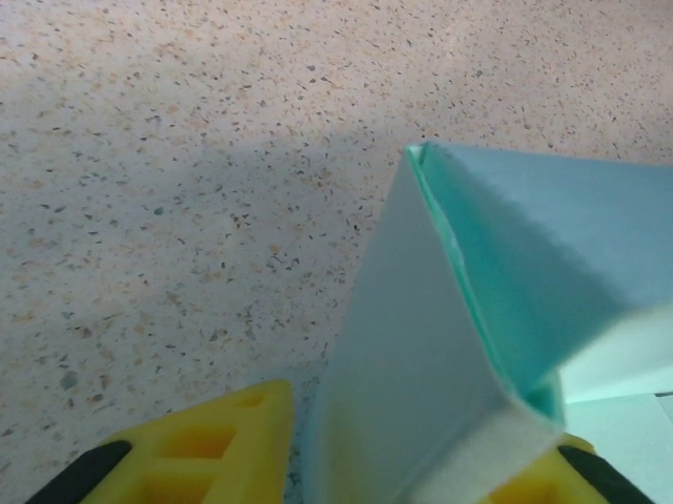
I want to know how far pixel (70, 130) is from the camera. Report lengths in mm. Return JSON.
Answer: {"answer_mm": 155}
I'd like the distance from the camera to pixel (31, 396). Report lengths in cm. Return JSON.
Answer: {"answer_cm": 11.6}
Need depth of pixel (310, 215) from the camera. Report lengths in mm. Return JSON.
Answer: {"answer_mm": 169}
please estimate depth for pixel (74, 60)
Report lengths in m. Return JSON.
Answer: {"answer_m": 0.169}
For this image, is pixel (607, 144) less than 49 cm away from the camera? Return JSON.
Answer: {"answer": true}
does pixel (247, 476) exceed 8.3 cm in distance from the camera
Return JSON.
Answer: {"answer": false}
